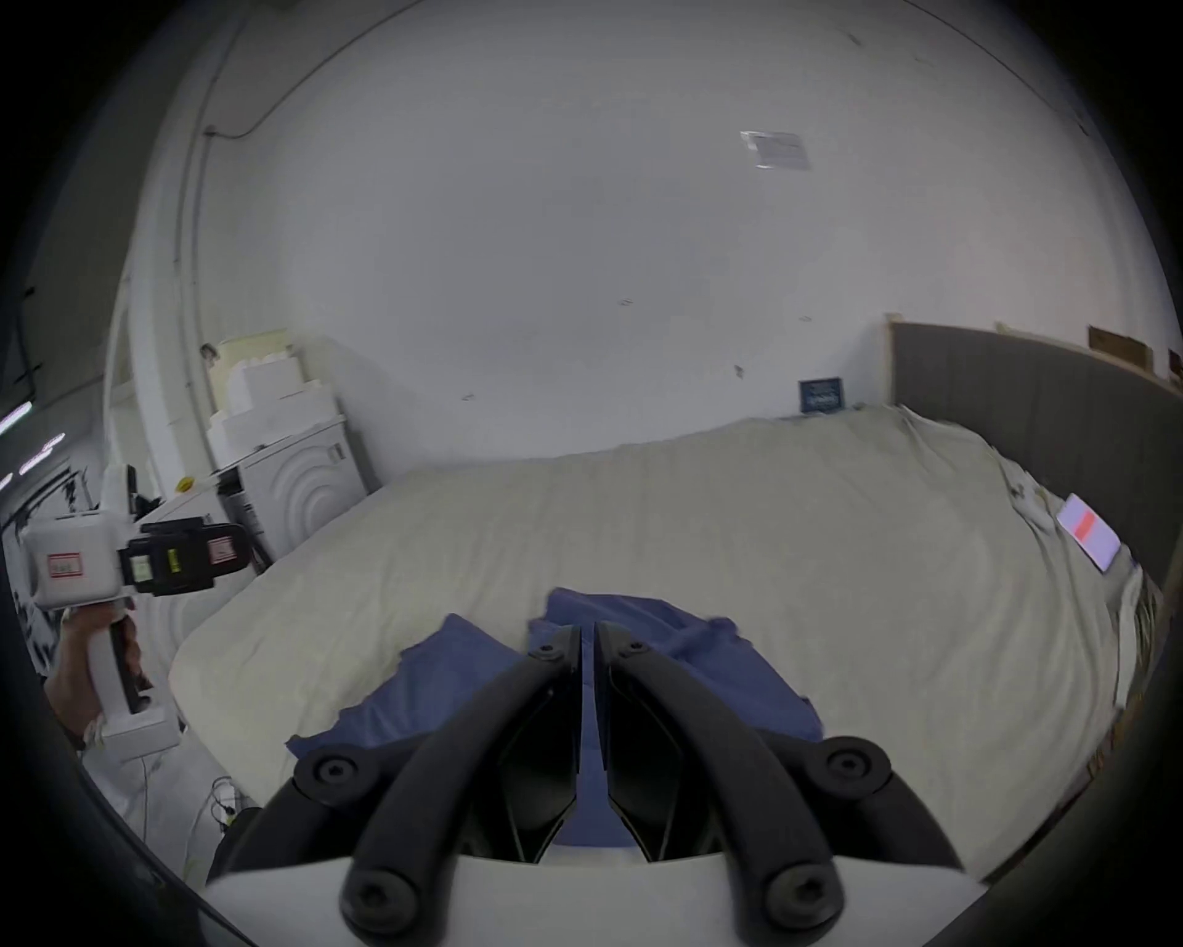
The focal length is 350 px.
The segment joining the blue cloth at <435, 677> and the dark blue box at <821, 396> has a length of 134.8 cm.
